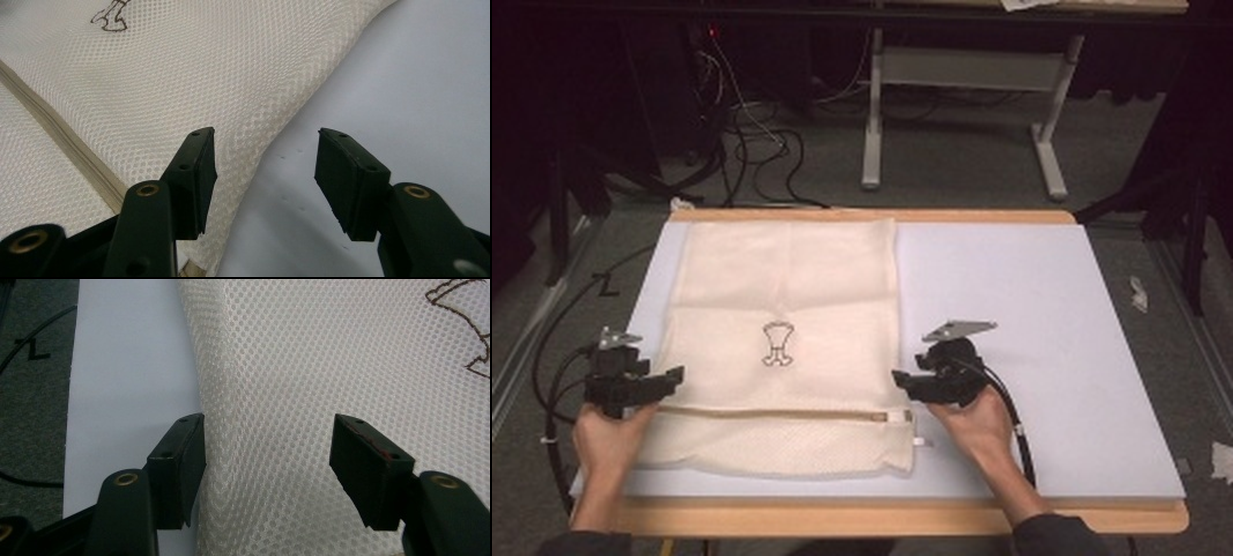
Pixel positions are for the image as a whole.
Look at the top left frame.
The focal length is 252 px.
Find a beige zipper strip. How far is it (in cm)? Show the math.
Position in the image: (63, 141)
Endpoints: (54, 140), (70, 126)
Size in pixels = √((70 − 54)² + (140 − 126)²) = 21 px
True size ≈ 1.5 cm
Depth = focal length × true size / size in pixels = 252 × 1.5 / 21 = 18.0 cm
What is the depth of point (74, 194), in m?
0.15
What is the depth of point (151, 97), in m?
0.18
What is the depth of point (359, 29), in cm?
15.5
